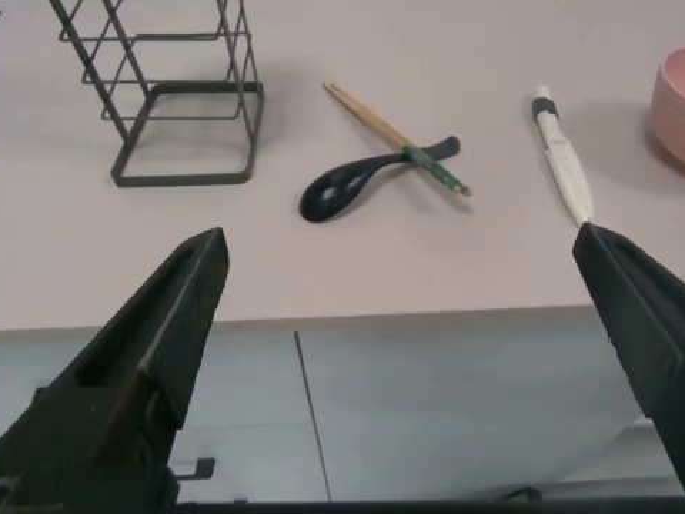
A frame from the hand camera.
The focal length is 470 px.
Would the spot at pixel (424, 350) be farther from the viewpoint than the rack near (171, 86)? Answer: No.
